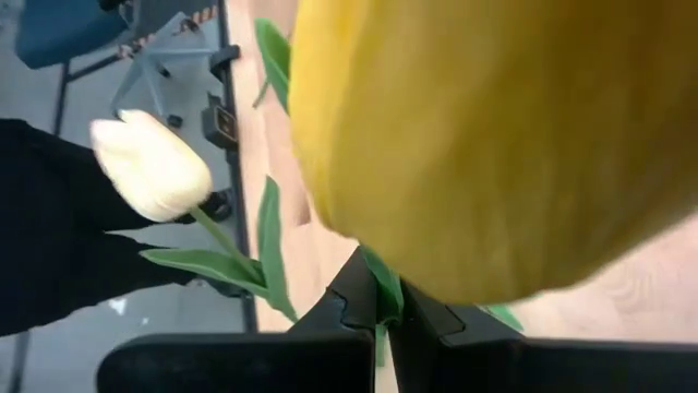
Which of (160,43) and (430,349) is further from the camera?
(160,43)

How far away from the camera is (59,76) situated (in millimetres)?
2198

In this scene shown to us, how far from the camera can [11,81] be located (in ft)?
7.654

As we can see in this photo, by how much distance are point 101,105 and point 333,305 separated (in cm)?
245.6

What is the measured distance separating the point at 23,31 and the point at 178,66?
612mm

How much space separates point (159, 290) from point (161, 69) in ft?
3.742

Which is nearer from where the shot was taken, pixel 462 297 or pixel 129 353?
pixel 129 353

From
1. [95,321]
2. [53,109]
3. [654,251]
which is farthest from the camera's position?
[53,109]

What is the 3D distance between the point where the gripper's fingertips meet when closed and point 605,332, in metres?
0.344

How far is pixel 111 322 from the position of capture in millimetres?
1564

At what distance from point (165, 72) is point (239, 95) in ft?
5.230

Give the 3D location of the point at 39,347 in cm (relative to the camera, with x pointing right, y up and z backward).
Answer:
(-145.7, -69.9, -163.6)

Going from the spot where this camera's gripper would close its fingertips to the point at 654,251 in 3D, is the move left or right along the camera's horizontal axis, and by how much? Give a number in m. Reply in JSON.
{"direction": "right", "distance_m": 0.288}

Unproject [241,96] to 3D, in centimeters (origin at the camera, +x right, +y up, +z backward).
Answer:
(-17.4, 16.2, -56.0)

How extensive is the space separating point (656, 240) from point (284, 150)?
1.454ft

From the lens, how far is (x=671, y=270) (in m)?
0.334

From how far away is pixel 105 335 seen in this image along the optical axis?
1557 millimetres

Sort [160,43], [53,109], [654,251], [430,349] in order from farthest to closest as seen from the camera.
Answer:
[53,109] > [160,43] > [654,251] > [430,349]

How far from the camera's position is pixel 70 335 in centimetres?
161.1

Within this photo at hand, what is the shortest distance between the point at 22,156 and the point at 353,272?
90.5 cm

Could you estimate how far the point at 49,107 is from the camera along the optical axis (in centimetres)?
212.8

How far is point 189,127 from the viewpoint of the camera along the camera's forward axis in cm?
172.3

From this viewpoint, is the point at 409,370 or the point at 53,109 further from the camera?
the point at 53,109

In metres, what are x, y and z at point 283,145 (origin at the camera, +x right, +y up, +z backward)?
(-0.098, 0.076, -0.508)

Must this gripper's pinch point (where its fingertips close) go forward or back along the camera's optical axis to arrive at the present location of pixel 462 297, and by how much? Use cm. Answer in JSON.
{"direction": "back", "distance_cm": 4.2}

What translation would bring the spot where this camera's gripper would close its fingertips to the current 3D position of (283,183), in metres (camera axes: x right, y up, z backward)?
(-0.105, 0.039, -0.380)

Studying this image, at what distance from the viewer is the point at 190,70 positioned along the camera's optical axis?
1.837 m
